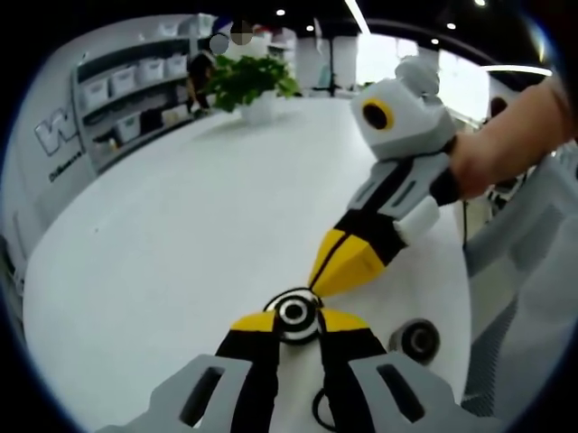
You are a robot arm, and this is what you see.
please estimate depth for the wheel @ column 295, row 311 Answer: Roughly 12.8 cm.
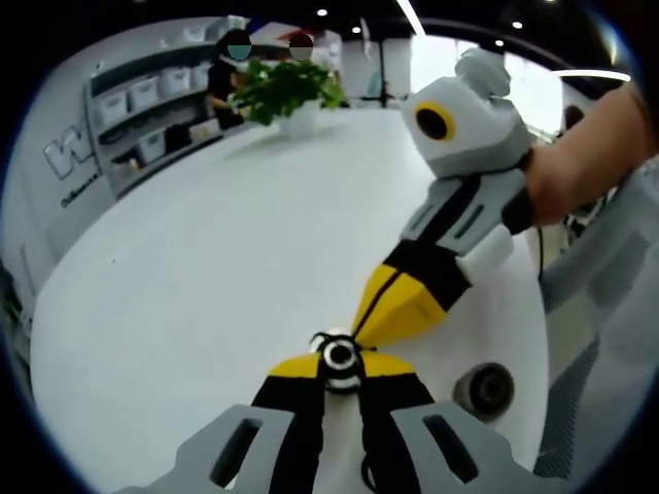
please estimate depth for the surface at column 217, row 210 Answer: Roughly 31.4 cm.
